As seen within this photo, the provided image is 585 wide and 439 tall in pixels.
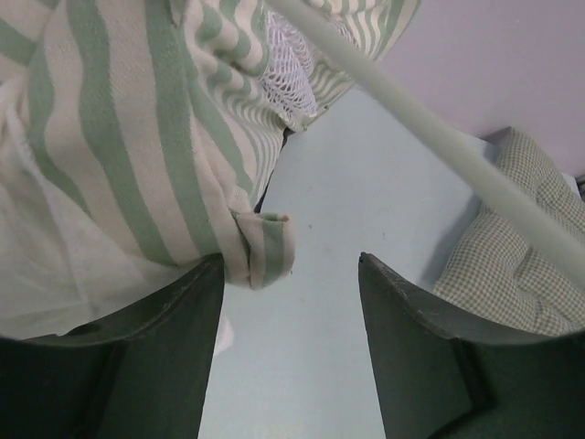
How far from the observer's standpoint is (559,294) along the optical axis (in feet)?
1.596

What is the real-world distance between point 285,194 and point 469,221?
297 millimetres

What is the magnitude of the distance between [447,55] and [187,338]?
534mm

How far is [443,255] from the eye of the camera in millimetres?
490

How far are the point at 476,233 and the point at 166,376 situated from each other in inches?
19.12

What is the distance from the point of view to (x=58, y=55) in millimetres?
102

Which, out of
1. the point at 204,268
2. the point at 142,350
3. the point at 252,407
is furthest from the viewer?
the point at 252,407

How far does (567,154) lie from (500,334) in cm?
77.5

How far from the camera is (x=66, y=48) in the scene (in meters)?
0.101

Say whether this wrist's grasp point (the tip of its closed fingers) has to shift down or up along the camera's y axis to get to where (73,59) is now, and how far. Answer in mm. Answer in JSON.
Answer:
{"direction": "up", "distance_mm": 64}

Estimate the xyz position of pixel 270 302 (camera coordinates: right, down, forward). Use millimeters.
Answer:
(-27, 83, 371)

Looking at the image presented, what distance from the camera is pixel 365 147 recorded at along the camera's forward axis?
50.9 cm

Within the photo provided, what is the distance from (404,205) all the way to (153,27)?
1.446 feet

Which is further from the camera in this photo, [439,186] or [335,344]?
[439,186]

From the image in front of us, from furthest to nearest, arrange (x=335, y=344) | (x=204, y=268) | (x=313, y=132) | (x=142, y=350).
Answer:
(x=313, y=132) → (x=335, y=344) → (x=204, y=268) → (x=142, y=350)

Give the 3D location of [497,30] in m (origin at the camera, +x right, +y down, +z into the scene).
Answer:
(0.262, -0.249, 0.459)

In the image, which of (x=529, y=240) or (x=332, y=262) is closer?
(x=332, y=262)

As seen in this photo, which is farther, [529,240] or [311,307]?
[529,240]

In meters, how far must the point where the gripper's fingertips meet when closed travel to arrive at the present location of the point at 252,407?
0.237

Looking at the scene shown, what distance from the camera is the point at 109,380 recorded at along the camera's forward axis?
59 mm

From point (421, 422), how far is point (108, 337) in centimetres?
7.1

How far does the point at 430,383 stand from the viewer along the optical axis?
0.239 feet

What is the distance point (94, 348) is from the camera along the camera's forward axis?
0.181 feet

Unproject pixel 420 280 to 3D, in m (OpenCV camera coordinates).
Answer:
(0.161, 0.075, 0.458)

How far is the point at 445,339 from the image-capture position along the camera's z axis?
0.066 metres

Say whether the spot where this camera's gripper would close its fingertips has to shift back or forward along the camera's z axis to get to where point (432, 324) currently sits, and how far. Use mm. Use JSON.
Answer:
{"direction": "back", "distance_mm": 71}

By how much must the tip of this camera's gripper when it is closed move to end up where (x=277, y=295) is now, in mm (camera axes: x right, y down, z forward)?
(-17, 60, 227)
